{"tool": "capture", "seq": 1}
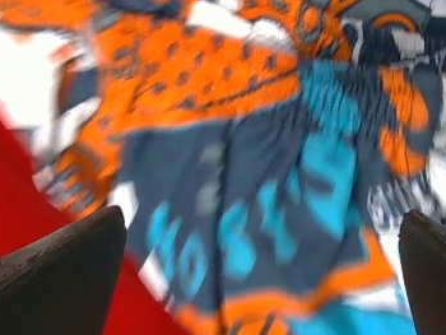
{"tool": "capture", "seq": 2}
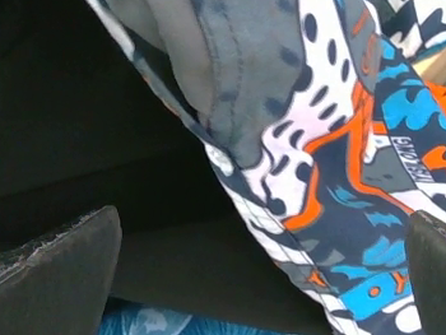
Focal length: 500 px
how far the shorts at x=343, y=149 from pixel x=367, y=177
I get 0.055 m.
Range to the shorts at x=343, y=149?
I'd say 0.245 m.
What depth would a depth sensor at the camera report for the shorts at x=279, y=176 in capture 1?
Maybe 0.193 m.
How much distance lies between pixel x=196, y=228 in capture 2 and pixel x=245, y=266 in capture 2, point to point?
They're about 0.034 m apart.
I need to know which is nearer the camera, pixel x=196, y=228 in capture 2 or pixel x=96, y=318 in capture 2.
That's pixel x=96, y=318 in capture 2.
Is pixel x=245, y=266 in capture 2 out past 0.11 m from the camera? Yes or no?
Yes.
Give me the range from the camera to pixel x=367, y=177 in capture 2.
About 0.292 m from the camera.
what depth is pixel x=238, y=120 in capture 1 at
About 0.200 m from the camera.
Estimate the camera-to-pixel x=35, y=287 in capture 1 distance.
0.101 m from the camera.
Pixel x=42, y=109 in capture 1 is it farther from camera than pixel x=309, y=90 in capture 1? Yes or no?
Yes.
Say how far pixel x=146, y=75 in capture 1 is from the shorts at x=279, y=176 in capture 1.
I'd say 0.073 m.
